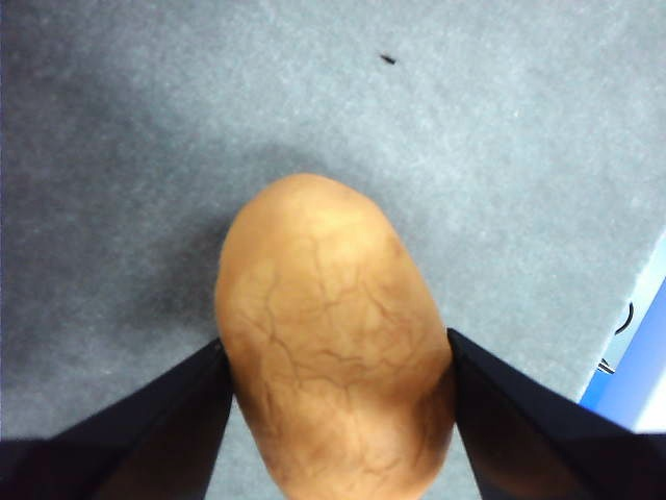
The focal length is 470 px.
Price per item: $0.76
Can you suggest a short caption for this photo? A rounded orange-brown object between two dark gripper fingers.
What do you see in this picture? I see an oblong orange-brown object with fine crack-like lines between my dark gripper fingers, over a speckled grey surface with something blue and white at the right edge.
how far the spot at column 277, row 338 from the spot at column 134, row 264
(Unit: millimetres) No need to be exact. Looks like 68 millimeters.
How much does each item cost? Each item costs $0.76.
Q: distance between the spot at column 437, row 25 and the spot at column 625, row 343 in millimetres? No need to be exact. Roughly 138 millimeters in a straight line.
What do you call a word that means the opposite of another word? An antonym
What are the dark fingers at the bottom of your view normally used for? They are normally used for gripping and holding objects.
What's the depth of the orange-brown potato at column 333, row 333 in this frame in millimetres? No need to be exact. It's about 101 millimeters away.
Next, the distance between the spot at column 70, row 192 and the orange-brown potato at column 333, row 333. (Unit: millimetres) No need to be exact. About 97 millimeters apart.
